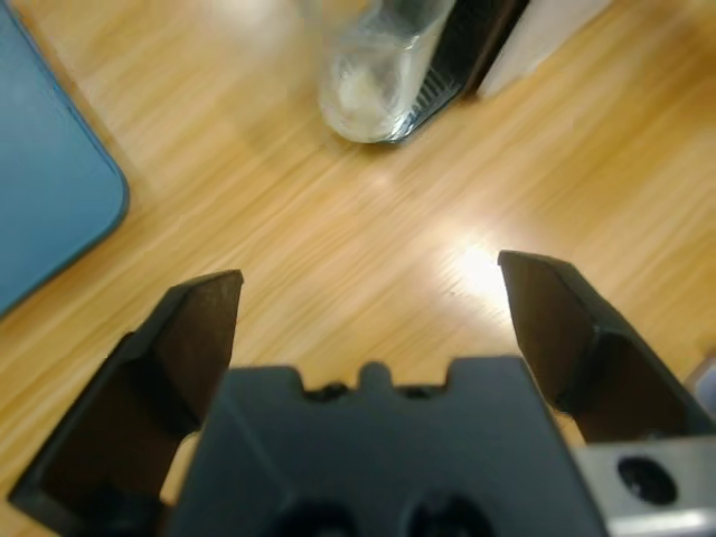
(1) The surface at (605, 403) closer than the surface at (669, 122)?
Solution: yes
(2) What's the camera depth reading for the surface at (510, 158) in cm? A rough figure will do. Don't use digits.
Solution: twenty-five centimetres
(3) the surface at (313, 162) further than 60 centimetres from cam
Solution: no
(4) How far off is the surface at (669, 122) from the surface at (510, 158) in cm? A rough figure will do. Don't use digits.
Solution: fourteen centimetres
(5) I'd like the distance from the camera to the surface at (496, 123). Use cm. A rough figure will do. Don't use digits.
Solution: twenty-five centimetres
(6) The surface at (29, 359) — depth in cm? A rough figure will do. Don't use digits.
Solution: twenty-three centimetres
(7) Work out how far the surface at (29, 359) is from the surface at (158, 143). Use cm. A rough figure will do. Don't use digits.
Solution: eighteen centimetres
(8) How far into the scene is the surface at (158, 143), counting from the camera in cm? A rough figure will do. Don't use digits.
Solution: twenty-four centimetres
